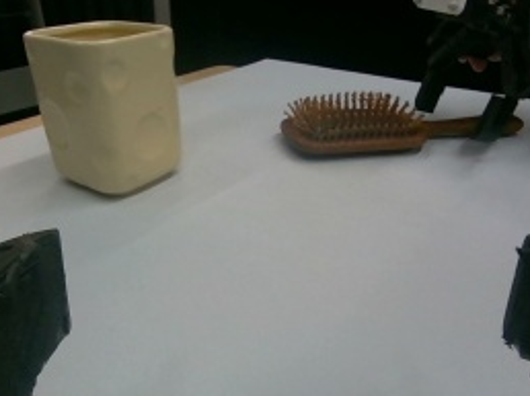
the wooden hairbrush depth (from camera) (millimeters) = 403
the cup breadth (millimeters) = 99
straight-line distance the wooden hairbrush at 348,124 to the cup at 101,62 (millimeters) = 222
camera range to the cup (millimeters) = 277
